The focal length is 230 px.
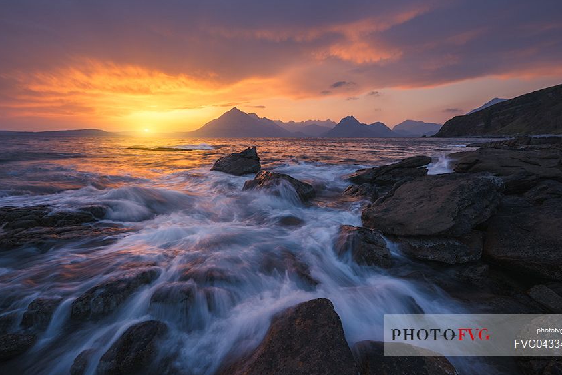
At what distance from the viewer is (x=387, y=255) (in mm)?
5243

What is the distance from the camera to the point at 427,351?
2611mm

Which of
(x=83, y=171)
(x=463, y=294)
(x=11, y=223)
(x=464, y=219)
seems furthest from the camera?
(x=83, y=171)

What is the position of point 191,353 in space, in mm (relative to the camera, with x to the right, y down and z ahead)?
(-1242, 2304, 3193)

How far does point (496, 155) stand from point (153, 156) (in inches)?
1317

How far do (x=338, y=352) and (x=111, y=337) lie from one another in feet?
10.6

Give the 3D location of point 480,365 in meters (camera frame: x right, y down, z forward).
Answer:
(2.63, 2.36, 3.14)

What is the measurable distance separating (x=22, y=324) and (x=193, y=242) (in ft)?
10.7

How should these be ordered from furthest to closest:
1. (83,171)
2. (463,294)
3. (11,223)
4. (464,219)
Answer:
(83,171) → (11,223) → (464,219) → (463,294)

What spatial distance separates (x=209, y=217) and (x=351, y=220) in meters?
5.08

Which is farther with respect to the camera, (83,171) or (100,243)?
(83,171)

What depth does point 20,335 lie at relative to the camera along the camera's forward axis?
3.18 m

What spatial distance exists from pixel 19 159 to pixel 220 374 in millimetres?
34042

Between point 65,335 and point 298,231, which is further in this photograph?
point 298,231

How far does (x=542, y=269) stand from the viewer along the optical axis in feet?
14.2

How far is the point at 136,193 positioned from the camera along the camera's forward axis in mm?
9808

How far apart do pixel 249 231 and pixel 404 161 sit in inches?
383

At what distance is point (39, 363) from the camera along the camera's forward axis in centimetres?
303

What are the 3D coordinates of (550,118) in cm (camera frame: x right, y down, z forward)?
(8868, -2272, 7960)

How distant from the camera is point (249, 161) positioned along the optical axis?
58.3 feet

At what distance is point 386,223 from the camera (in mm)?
6163

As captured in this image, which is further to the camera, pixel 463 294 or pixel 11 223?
pixel 11 223

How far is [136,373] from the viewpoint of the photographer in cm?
285
